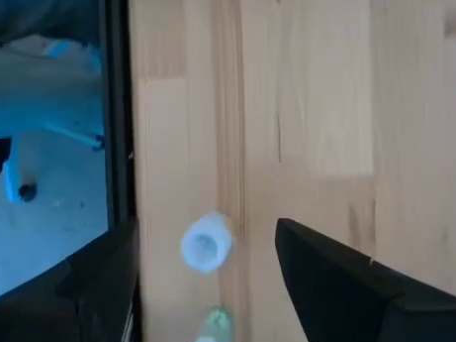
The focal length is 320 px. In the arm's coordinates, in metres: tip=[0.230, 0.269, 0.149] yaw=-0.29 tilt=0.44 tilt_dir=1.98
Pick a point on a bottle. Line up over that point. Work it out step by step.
Bottle: at (205, 241)
Where the gripper would land: (254, 195)
Gap right in the picture ≈ -0.027 m
Gap up in the picture ≈ -0.026 m
Picture right, in the arm's axes = (cos(yaw), sin(yaw)) = (cos(-0.29), sin(-0.29)) = (0.958, -0.286)
Picture up, in the arm's axes = (-sin(yaw), cos(yaw)) = (0.286, 0.958)
Move = gap right · picture right + gap up · picture up = -0.027 · (0.958, -0.286) + (-0.026) · (0.286, 0.958) = (-0.033, -0.017) m
Goal = tip + move = (0.230, 0.269) + (-0.033, -0.017) = (0.197, 0.252) m
Distance to move = √((-0.033)² + (-0.017)²) = 0.037 m
Already lined up (within 0.02 m)? 0.037 ≥ 0.02, so no
